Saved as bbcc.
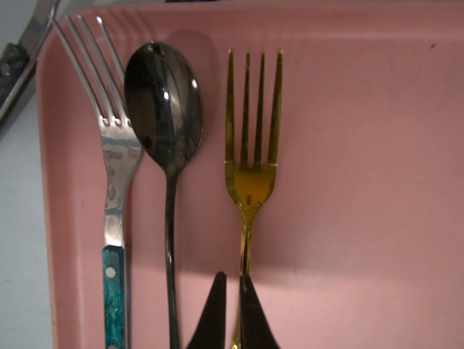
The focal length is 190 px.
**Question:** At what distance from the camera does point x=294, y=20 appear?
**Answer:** 0.089 metres.

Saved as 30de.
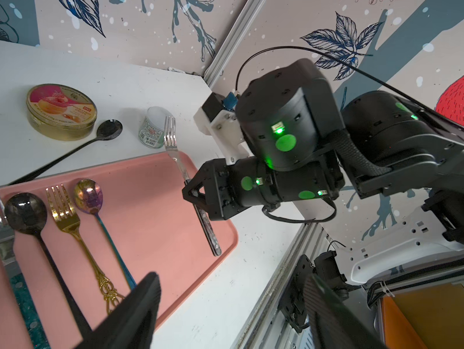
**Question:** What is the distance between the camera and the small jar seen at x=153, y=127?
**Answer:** Somewhere near 0.432 metres.

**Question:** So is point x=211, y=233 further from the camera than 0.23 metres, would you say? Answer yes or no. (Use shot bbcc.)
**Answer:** no

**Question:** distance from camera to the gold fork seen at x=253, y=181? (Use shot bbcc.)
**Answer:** The depth is 0.097 metres.

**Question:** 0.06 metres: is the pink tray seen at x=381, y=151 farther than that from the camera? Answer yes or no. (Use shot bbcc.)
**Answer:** yes

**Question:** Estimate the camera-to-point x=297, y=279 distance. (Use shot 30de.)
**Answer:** Looks like 0.515 metres.

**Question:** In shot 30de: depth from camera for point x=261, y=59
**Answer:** Maybe 0.743 metres.

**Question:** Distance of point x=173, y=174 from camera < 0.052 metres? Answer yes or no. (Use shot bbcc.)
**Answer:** no

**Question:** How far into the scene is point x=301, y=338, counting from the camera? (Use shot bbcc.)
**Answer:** About 0.113 metres.

